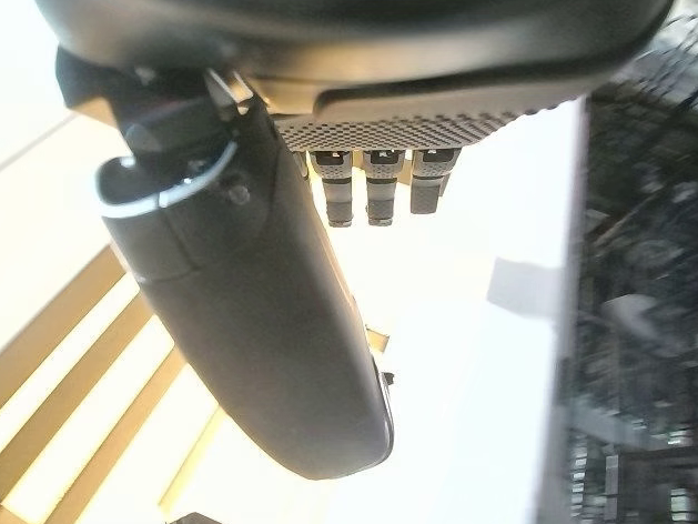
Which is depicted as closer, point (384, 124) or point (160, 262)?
point (160, 262)

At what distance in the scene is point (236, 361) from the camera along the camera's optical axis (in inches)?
2.34

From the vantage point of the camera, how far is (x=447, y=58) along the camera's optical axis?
47 mm

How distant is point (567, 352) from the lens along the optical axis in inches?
6.85

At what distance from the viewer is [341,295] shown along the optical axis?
6.5 cm

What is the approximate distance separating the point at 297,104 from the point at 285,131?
0.018 metres

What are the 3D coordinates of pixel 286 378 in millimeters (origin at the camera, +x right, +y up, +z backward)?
(-12, -22, -63)

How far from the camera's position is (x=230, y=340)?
5.7 centimetres

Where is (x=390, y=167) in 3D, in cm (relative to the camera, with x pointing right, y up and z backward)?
(1.6, 3.7, -13.4)

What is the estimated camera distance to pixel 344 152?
0.381 ft

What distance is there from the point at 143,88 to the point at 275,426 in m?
0.062

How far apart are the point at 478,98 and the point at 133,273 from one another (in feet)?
0.199

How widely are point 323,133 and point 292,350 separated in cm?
4.7

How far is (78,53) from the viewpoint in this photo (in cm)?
4.4

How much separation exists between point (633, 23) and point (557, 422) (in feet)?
0.526

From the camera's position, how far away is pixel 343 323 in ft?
0.214

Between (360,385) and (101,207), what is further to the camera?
(360,385)

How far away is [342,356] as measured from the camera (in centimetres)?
6.6

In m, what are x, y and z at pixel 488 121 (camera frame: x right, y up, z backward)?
(0.027, 0.027, -0.066)

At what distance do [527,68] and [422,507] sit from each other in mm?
200
